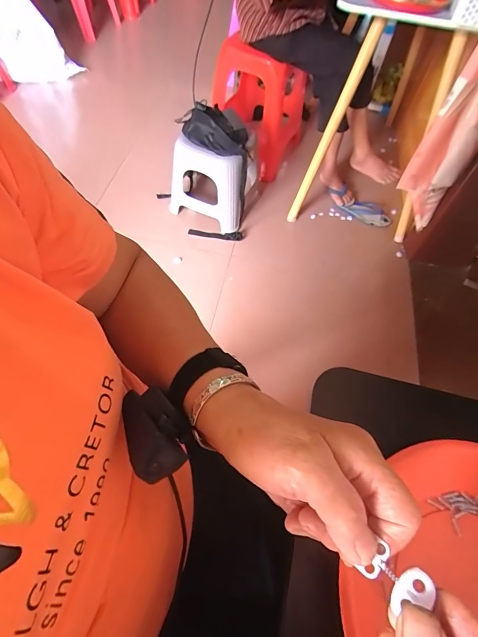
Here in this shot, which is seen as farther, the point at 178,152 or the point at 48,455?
the point at 178,152

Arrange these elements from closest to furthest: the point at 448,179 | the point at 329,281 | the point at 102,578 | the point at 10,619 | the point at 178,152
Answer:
the point at 10,619
the point at 102,578
the point at 448,179
the point at 178,152
the point at 329,281

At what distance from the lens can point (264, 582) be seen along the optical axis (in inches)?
15.93

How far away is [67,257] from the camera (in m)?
0.221

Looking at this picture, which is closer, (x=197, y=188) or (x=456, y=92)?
(x=456, y=92)

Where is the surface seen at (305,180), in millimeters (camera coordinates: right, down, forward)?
(294, -609, 1509)

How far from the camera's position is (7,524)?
0.162m

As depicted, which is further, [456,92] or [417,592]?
[456,92]

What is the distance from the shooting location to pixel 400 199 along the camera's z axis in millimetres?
1556

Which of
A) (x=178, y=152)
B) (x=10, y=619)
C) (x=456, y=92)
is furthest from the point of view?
(x=178, y=152)

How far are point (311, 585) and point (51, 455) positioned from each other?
1.174 feet

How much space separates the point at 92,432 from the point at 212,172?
46.47 inches

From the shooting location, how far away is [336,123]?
4.367 ft

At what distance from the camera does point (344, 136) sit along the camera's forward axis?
4.740 ft

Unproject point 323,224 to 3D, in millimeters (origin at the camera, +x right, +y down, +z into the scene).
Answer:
(372, -415, 1520)

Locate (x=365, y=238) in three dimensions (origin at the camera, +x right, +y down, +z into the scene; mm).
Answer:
(547, -346, 1494)

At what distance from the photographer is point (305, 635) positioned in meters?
0.373

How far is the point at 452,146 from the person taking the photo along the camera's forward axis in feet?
3.233

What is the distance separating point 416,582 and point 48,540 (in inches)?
7.10

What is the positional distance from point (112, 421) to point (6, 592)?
0.291 ft

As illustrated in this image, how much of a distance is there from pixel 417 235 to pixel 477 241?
0.204 metres

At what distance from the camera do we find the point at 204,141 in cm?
119.8

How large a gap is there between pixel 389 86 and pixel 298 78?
0.749 m
